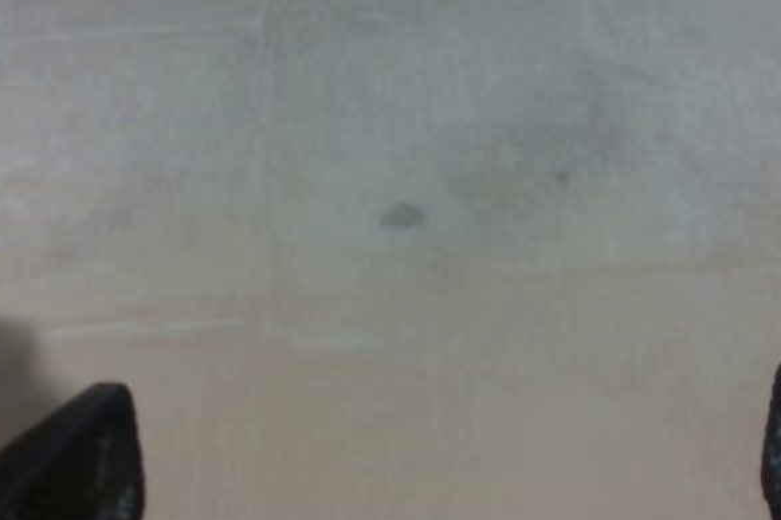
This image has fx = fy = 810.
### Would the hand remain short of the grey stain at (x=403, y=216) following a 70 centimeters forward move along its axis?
Nope.

